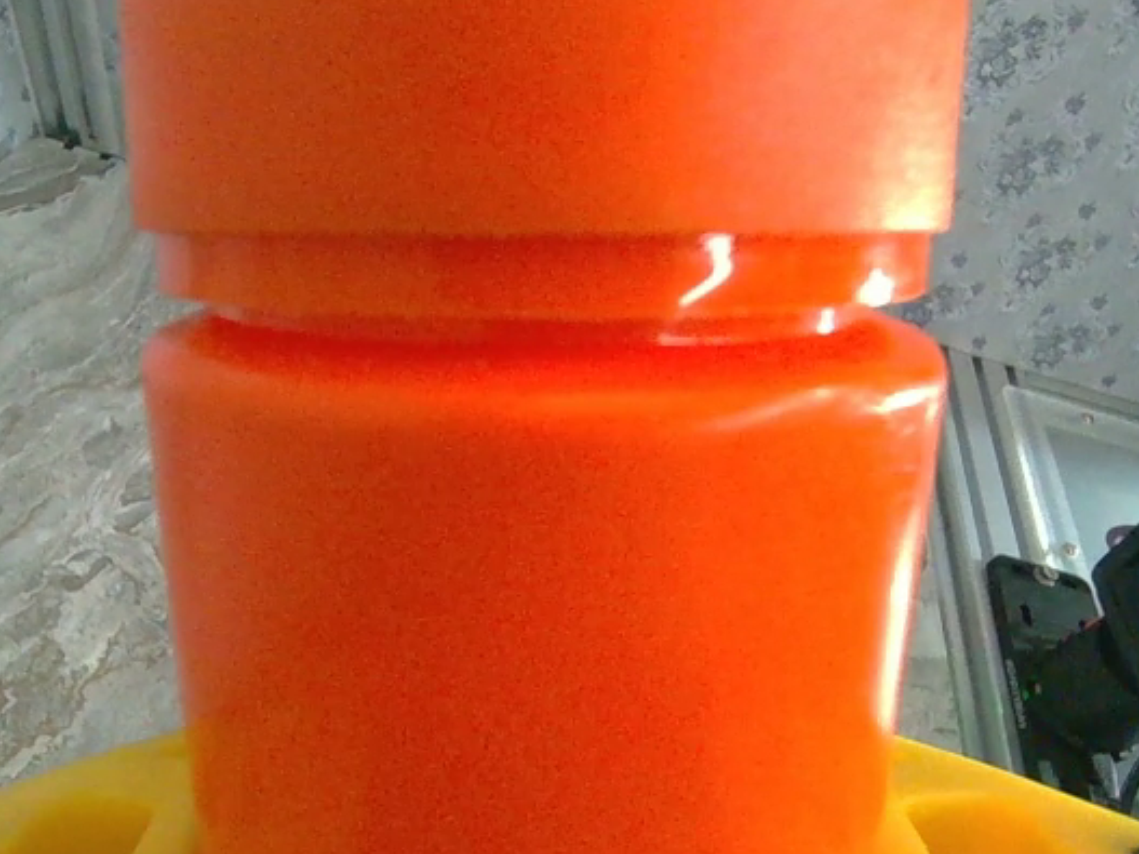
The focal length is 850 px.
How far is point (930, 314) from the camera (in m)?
0.69
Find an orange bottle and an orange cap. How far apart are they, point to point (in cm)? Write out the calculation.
Orange bottle: pixel (545, 431), depth: about 4.5 cm
Orange cap: pixel (340, 78), depth: about 4.4 cm
Gap across the image: about 2.1 cm
Depth gap = 4.5 - 4.4 = 0.1 cm
Distance = sqrt(gap across the image^2 + depth gap^2) = sqrt(2.1^2 + 0.1^2) = 2.1 cm
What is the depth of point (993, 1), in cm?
52.1
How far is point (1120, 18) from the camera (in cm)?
51.4
